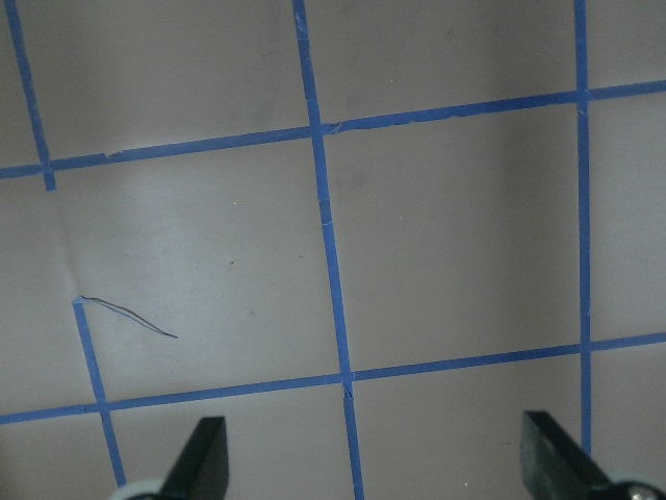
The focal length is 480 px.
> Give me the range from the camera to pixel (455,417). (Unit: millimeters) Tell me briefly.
Looks like 495 millimeters.
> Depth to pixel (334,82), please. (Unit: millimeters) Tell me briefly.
Roughly 424 millimeters from the viewpoint.
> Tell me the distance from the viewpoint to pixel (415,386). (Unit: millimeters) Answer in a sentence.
It's roughly 487 millimeters from the lens.
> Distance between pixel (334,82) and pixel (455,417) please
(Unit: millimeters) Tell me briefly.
Roughly 348 millimeters.
